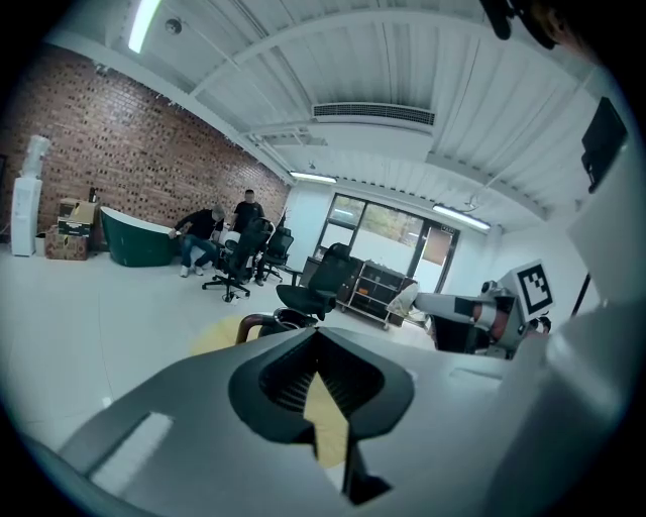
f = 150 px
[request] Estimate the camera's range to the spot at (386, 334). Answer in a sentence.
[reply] The depth of the spot at (386, 334) is 248.6 cm.
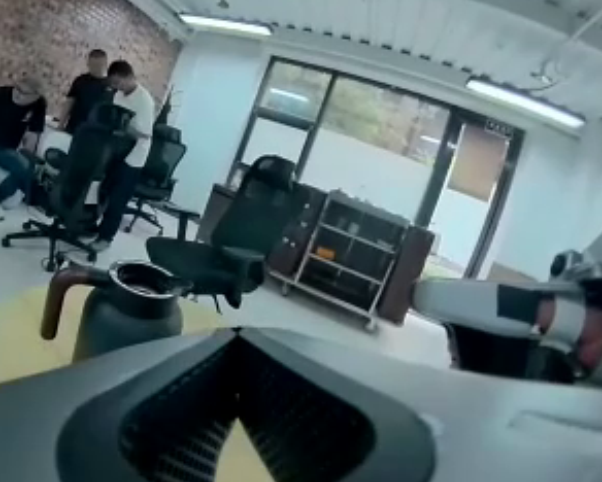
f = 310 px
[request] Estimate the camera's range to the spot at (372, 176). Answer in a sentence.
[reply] The depth of the spot at (372, 176) is 414.5 cm.
